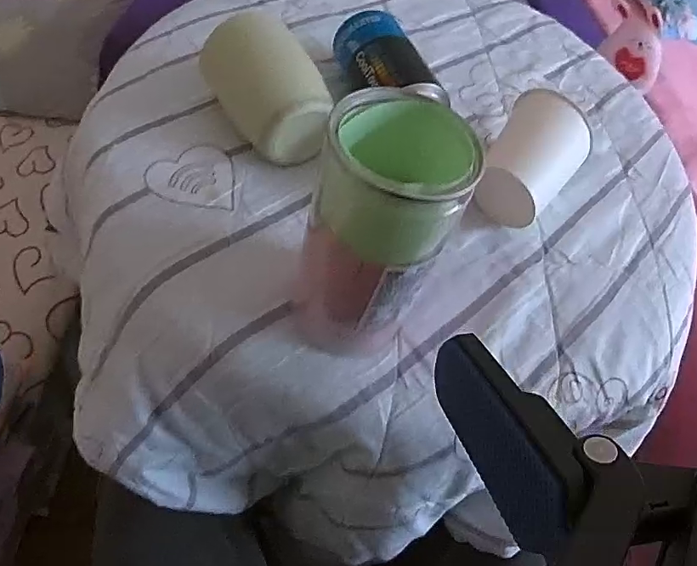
The z-distance from the camera to the spot at column 641, row 52 is 68.4 cm.
Seen from the camera, the spot at column 505, row 52 lies at a depth of 50.0 cm.
Taking depth into account, the spot at column 192, row 40 and the spot at column 505, row 52 are 32.5 cm apart.
The spot at column 185, row 287 sits 30.5 cm from the camera.
Measured point to point, the spot at column 501, row 193 and the spot at column 495, row 278 are 5.6 cm apart.
The distance separating the spot at column 341, row 109 and the spot at column 185, row 287 is roughly 15.4 cm.
